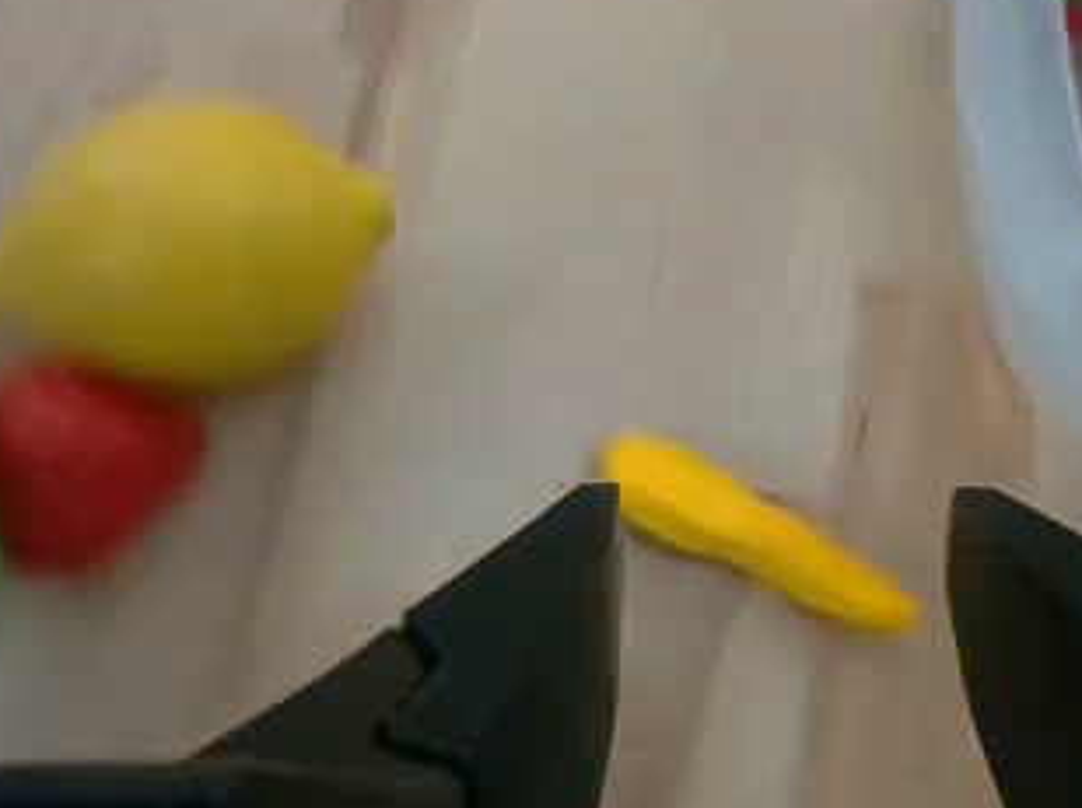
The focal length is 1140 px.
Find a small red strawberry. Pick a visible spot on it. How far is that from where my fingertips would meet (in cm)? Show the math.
Where the fingertips would meet: at (791, 534), depth ≈ 11.0 cm
Small red strawberry: at (68, 463), depth ≈ 17.6 cm
Forward = object depth − fingertip depth = 17.6 − 11.0 = 6.6 cm
Right of the fingertips ≈ -10.6 cm
Down from the fingertips ≈ 0.1 cm
Total distance = √(forward² + right² + down²) = √(6.6² + (-10.6)² + 0.1²) = 12.5 cm
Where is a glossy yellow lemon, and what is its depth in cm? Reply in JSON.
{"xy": [187, 239], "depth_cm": 17.5}
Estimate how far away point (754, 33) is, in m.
0.241
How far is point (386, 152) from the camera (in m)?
0.211
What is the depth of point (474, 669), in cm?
6.8
